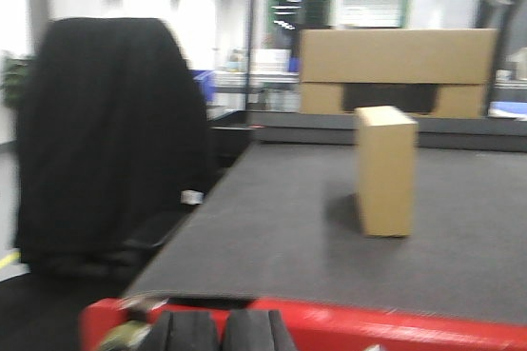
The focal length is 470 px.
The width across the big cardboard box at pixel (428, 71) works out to 7.3 inches.
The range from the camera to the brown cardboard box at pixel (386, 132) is 21.5 inches.
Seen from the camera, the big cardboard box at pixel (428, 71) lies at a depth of 47.7 inches.
